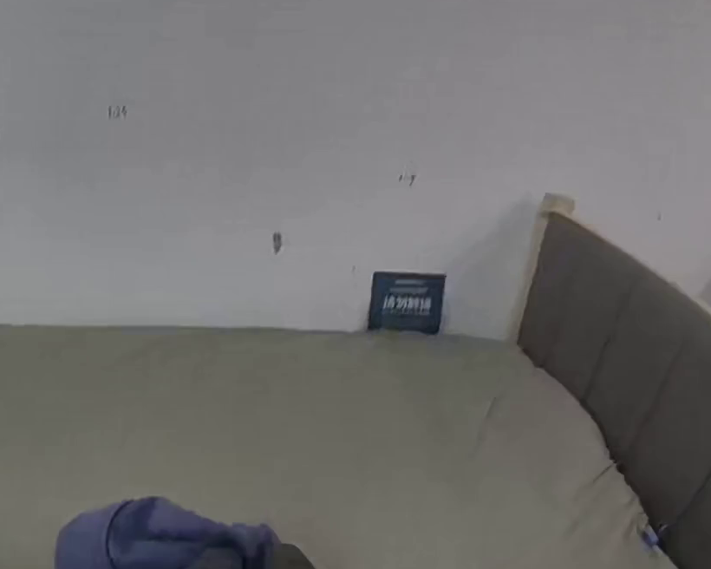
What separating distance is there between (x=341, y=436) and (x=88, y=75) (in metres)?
0.84

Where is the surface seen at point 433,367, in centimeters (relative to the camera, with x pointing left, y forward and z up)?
(-16.1, 98.2, -16.3)

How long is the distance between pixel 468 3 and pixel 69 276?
3.437 feet

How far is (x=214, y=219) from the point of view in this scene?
3.291 ft

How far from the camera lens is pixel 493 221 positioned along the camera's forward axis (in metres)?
1.11

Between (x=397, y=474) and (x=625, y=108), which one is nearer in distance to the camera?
(x=397, y=474)

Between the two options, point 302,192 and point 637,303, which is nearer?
point 637,303

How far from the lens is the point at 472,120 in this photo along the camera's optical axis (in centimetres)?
101.7

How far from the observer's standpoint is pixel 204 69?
34.81 inches

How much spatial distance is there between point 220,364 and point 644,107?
115.7 centimetres

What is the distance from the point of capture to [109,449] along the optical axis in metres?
0.64

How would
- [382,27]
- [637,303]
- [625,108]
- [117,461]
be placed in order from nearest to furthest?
[117,461]
[637,303]
[382,27]
[625,108]

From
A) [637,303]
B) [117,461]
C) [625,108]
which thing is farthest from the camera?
[625,108]

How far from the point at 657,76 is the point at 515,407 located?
89.0 cm

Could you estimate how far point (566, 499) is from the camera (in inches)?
24.98

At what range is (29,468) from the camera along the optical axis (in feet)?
1.84

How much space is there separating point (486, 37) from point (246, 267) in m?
0.72

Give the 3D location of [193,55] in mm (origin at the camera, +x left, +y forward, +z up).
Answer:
(297, 869, 458)

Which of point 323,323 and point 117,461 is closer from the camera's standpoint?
point 117,461

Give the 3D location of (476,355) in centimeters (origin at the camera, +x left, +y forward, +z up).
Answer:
(-26.3, 104.3, -14.7)

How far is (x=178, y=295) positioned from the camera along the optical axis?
104.7 cm

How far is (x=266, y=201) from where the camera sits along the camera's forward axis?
3.314 ft

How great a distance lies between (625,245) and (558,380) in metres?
0.50
